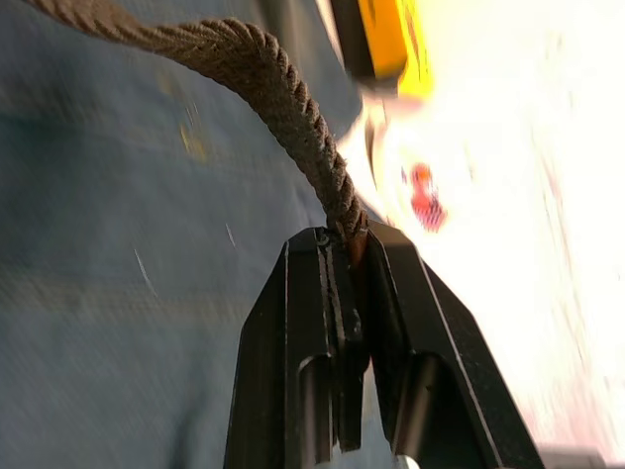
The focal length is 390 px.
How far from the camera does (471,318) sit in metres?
0.065

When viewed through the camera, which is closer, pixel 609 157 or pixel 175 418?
pixel 175 418

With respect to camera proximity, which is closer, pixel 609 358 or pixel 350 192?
pixel 350 192

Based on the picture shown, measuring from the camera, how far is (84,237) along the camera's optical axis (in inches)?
6.76

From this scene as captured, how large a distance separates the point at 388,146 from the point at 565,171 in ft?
0.822

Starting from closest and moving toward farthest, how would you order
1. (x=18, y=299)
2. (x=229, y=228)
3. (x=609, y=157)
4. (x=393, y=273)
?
1. (x=393, y=273)
2. (x=18, y=299)
3. (x=229, y=228)
4. (x=609, y=157)

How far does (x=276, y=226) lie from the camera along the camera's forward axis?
0.293 metres

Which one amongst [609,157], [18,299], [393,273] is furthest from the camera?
[609,157]

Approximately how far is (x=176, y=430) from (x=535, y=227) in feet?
1.809

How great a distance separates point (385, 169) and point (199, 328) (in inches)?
14.94

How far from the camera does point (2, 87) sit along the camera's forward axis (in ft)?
0.492

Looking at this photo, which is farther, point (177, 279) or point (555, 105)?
point (555, 105)

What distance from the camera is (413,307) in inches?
2.51

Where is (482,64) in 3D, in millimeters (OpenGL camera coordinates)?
(257, 256, -580)

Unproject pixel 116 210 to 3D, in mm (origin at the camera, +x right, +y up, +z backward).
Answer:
(-94, 12, -187)

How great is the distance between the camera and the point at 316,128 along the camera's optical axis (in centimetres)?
8.5

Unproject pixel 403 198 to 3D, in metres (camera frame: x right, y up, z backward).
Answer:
(0.129, 0.051, -0.549)

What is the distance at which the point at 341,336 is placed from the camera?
0.064 metres

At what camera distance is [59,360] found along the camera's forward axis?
0.156 meters

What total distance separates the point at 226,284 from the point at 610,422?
606mm

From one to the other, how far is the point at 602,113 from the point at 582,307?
268 millimetres

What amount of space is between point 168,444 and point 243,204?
0.148 m

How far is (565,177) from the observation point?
544 millimetres
